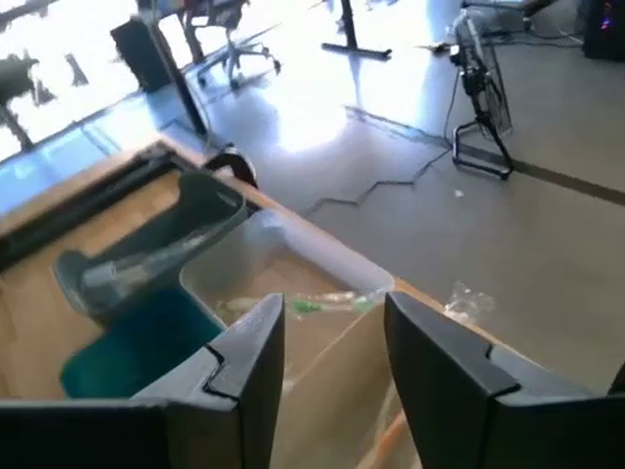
1. From the camera, how far is the surface at (240, 167)? Roughly is fine.
0.6 meters
2. From this vantage point, how far off is the surface at (395, 362)? Roughly is fine.
0.1 meters
3. What depth would a depth sensor at the camera report for the surface at (322, 34)? Roughly is fine.
3.6 meters
4. what depth is the surface at (326, 98) at
Roughly is fine.
2.8 meters
5. Quick one: depth of the surface at (509, 57)? Roughly is fine.
2.6 meters
6. Measure the straight-line distance from the surface at (395, 362) to the surface at (602, 42). Roughly is fine.
2.9 meters
7. For the surface at (602, 42) and the surface at (457, 340), whose distance to the camera is larger?
the surface at (602, 42)
